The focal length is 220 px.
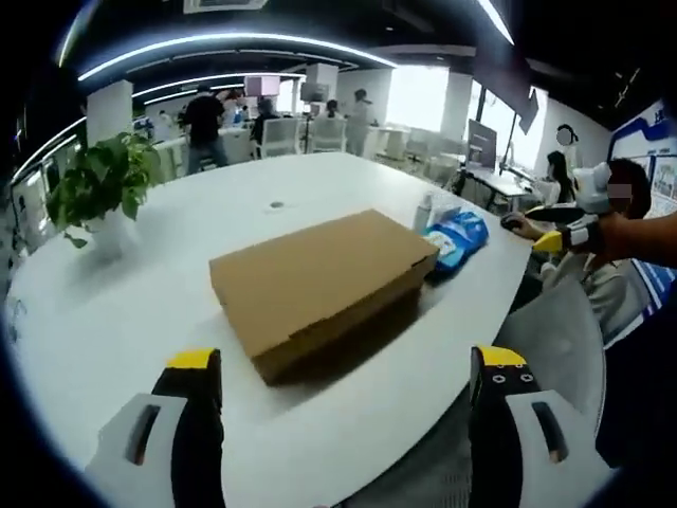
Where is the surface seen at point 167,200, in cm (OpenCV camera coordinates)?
(-64.6, -18.5, 59.4)

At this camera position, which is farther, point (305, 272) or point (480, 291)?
point (480, 291)

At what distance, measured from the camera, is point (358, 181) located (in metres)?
0.829

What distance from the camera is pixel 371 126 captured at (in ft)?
13.200

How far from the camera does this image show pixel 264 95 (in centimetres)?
258.5

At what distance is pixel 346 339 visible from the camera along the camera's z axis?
0.287 meters

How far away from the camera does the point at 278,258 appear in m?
0.266

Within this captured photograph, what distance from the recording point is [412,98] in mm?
4124

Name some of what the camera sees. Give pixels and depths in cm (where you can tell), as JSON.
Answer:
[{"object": "grey mesh chair", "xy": [550, 339]}, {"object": "white table", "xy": [127, 318]}, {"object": "potted plant", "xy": [101, 191]}, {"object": "brown cardboard shoe box", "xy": [317, 284], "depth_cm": 24.0}]

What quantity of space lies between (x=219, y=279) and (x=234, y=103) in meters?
5.569

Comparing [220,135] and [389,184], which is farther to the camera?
[220,135]

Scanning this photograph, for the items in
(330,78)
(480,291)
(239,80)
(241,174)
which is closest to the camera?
(480,291)

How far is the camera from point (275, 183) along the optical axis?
0.745 metres

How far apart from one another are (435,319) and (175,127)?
510.6 cm

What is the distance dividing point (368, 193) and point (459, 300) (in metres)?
0.488

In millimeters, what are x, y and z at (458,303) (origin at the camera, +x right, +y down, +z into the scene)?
(201, 92, 359)

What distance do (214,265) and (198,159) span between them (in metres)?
2.809

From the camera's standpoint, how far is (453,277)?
41.6cm
